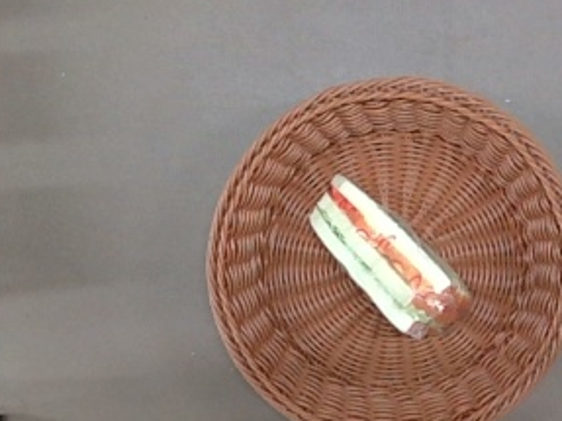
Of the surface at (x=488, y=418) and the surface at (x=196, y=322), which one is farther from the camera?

the surface at (x=196, y=322)

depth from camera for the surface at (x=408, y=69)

approximately 0.609 m

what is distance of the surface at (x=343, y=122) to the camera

approximately 0.582 m

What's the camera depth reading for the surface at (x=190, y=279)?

approximately 0.636 m

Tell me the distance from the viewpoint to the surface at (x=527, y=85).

approximately 0.599 m

